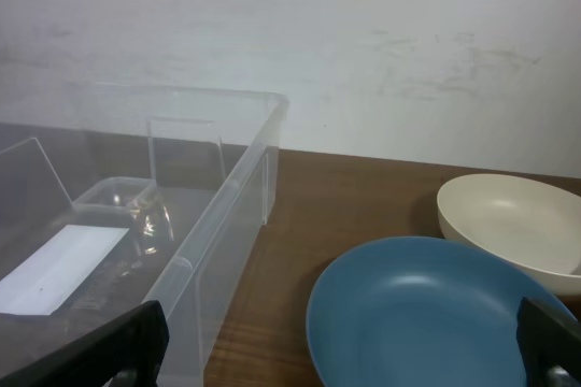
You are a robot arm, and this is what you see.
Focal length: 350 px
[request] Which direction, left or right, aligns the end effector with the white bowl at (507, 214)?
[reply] right
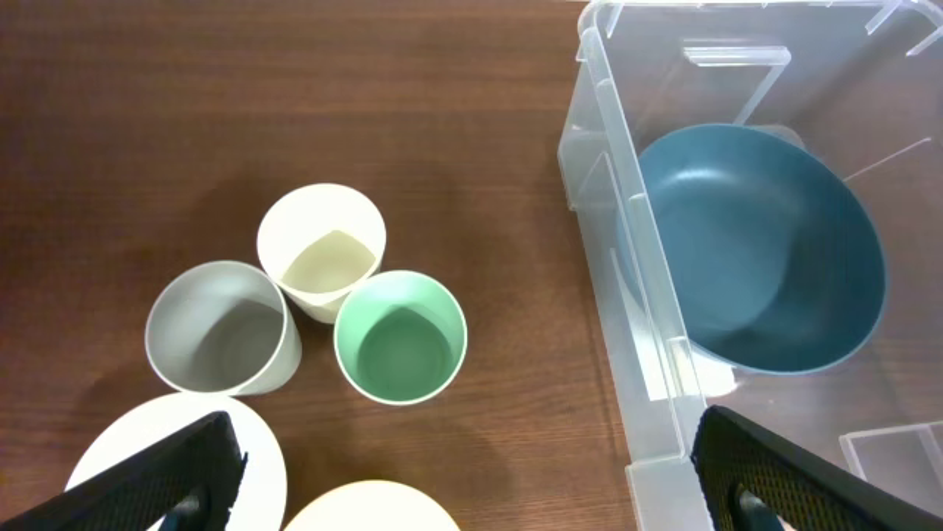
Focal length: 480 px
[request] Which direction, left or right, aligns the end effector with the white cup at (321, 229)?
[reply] left
